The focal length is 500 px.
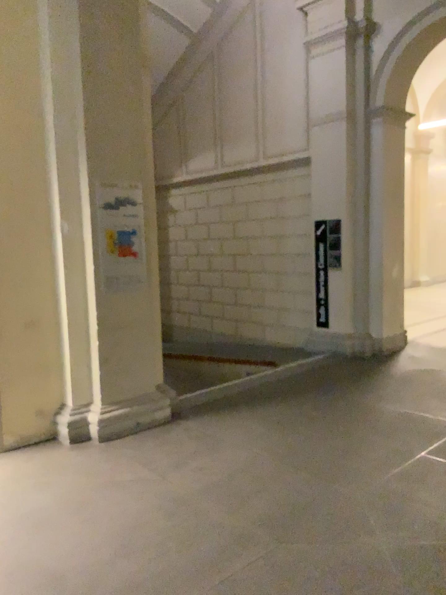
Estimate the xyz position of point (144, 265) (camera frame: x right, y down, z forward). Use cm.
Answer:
(-67, -26, 423)

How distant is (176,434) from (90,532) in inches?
55.0

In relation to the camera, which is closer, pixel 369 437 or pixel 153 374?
pixel 369 437

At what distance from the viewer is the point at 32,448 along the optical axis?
3877 millimetres

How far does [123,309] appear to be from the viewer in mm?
4176

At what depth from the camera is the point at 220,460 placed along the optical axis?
3559 mm

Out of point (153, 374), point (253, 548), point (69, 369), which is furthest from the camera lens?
point (153, 374)

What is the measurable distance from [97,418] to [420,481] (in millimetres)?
2437

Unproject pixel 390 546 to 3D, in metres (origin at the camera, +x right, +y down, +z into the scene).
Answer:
(0.84, 1.26, 2.52)

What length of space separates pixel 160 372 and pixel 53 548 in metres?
2.10

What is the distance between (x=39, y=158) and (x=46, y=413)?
6.70 feet

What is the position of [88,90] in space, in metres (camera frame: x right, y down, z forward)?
(-1.06, -1.59, 3.90)

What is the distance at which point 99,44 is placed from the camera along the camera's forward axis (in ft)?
12.9

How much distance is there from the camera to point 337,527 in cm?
269

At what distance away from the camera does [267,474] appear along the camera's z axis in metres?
3.32

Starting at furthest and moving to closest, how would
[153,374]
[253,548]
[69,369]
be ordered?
[153,374] → [69,369] → [253,548]

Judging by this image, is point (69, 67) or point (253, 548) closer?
point (253, 548)

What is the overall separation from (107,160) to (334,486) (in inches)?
116

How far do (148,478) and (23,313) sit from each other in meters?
1.64

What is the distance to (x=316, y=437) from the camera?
154 inches

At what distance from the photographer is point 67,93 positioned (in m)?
3.84

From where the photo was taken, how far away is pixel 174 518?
2.83 meters
